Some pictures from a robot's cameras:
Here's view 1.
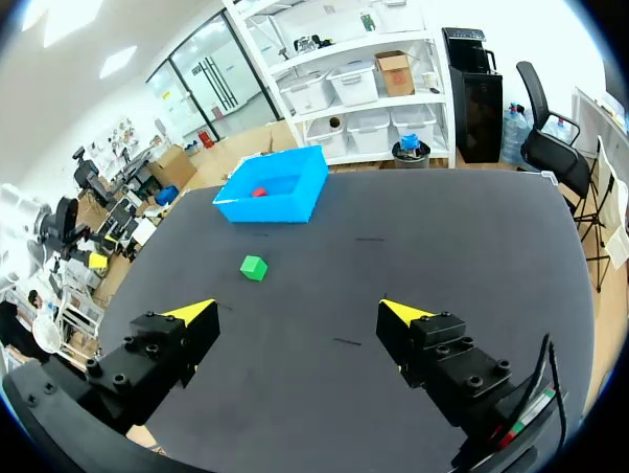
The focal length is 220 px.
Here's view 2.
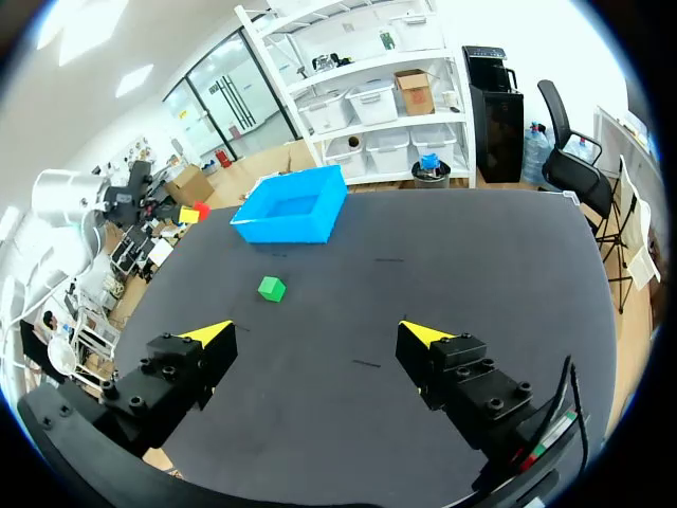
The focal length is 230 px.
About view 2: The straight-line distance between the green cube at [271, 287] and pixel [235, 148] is 177.9 inches.
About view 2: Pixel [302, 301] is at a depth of 13.7 inches.
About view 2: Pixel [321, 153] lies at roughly 64.6 inches from the camera.
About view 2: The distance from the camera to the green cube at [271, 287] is 13.9 inches.
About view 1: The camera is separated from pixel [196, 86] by 119.8 inches.
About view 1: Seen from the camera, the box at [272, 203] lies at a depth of 15.5 inches.
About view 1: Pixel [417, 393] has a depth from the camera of 7.0 inches.
